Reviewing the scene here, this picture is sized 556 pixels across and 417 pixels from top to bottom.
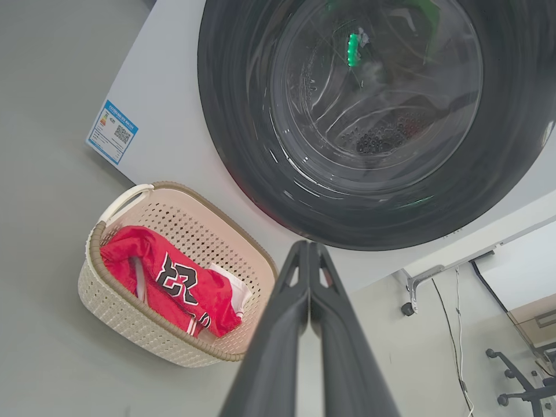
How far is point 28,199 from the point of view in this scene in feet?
1.539

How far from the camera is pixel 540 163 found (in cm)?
35.5

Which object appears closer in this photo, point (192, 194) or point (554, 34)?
point (554, 34)

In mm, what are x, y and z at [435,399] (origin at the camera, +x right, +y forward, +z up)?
(575, 927, -702)

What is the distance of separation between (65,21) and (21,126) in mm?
391

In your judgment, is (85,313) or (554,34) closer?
(554,34)

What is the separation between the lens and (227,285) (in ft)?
1.715

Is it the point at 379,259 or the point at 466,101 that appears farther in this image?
the point at 379,259

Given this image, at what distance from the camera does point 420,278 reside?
1.205m

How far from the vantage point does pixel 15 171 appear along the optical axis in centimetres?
47.9

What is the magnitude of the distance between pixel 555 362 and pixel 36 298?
260.0cm

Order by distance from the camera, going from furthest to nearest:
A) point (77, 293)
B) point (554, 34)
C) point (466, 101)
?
point (77, 293) > point (466, 101) > point (554, 34)

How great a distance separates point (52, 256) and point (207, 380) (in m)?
0.307

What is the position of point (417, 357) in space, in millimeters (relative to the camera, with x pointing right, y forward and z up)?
(543, 1012, -581)

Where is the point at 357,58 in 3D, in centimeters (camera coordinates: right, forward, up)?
(11.4, 40.1, 21.5)

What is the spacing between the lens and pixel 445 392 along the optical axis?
1001 mm

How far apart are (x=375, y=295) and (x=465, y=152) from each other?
0.813 metres

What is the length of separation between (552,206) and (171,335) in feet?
4.040

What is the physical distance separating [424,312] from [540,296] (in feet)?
7.064

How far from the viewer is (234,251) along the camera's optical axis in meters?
0.552

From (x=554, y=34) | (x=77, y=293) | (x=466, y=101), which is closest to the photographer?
(x=554, y=34)

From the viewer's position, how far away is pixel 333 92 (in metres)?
0.436

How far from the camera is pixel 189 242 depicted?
0.556 meters
